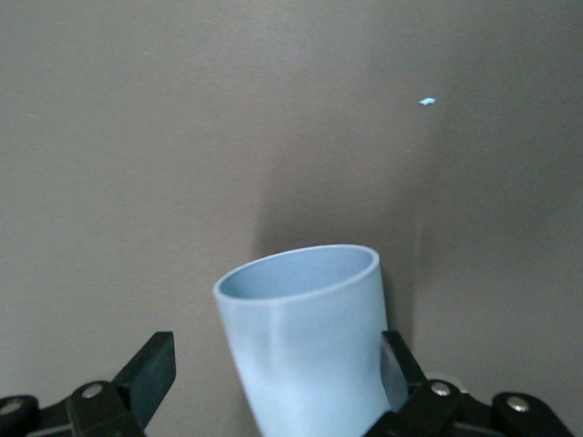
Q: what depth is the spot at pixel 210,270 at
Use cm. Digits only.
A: 21.0
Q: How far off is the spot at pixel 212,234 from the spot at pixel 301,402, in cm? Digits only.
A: 10.6
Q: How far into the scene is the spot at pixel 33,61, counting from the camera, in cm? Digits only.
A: 21.3
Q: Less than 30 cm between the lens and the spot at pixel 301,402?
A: Yep.
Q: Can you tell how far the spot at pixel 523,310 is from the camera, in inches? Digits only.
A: 7.6
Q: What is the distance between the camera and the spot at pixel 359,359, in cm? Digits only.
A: 14.6
